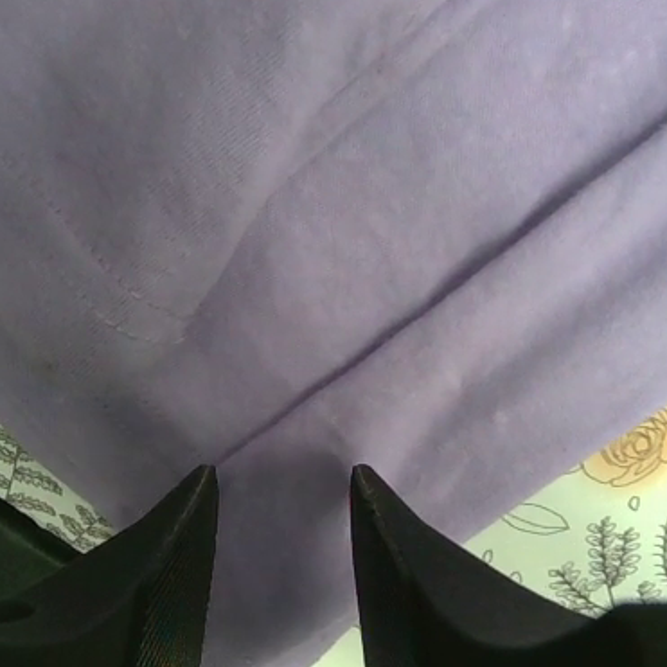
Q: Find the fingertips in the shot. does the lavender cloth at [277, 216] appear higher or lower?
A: Higher
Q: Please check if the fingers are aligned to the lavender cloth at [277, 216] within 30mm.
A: No
